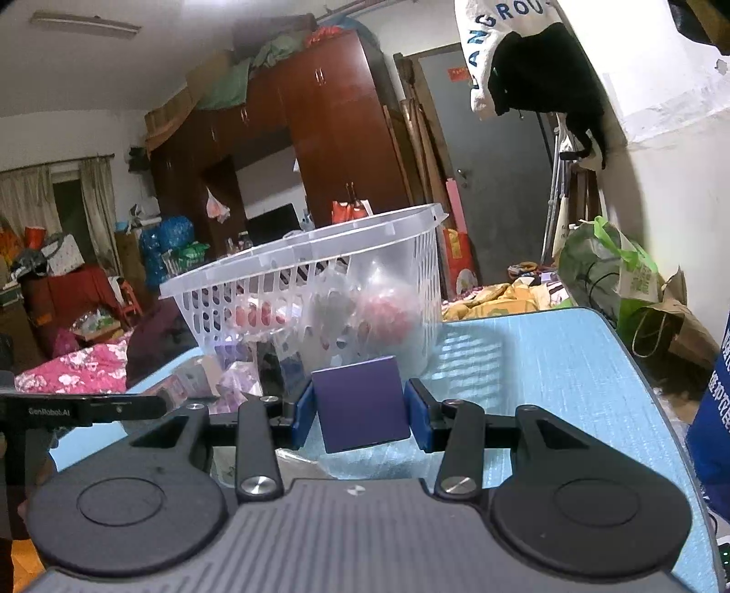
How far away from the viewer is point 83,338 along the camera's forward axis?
2.173m

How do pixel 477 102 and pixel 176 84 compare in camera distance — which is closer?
pixel 477 102

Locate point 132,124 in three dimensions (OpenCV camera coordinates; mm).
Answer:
(-2929, -2292, 3174)

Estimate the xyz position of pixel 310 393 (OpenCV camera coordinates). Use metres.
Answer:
(-0.018, 0.033, 0.121)

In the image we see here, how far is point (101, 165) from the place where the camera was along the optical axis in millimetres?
2909

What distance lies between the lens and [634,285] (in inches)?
22.56

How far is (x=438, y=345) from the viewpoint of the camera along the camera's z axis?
1.073 feet

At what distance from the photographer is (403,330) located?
26.2cm

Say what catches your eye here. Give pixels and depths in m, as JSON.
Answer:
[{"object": "basket", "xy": [320, 256], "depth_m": 0.233}, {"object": "purple box", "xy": [361, 404], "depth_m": 0.122}]

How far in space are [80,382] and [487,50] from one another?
2068mm

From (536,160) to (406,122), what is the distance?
3.587 feet

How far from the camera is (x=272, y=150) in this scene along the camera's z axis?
10.039 ft

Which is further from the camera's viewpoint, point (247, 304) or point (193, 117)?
point (193, 117)

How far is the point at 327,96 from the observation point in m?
2.262

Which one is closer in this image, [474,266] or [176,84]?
[474,266]

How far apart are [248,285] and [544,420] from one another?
0.804ft

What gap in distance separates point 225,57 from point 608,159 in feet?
10.655

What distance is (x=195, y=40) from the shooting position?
2360 mm
